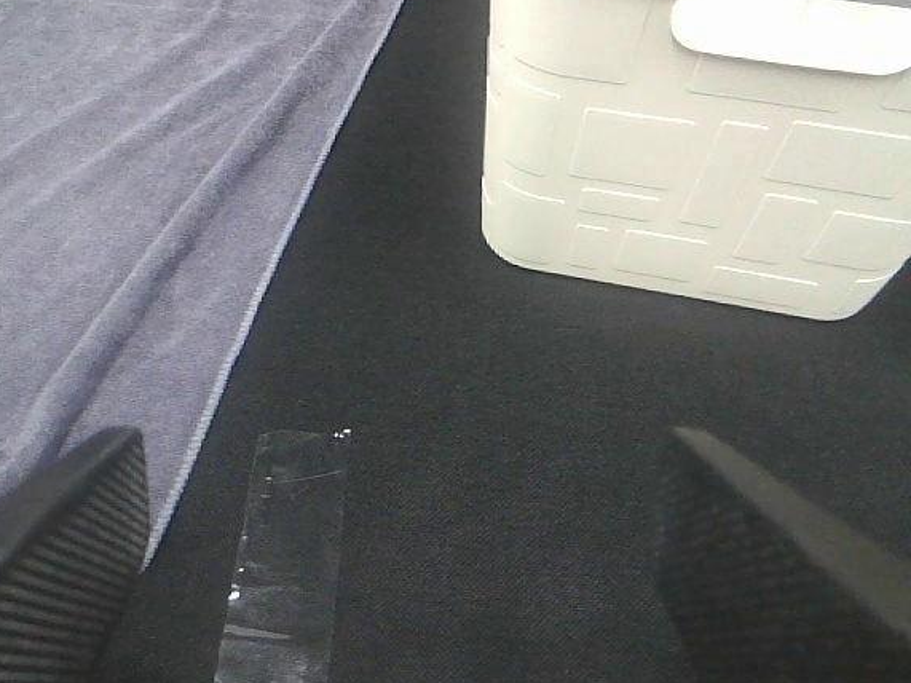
If the end effector wanted to touch the cream bin seen at x=688, y=133, how should it shift along each of its own axes (m)?
Answer:
right: 0.130 metres, up: 0.007 metres and forward: 0.244 metres
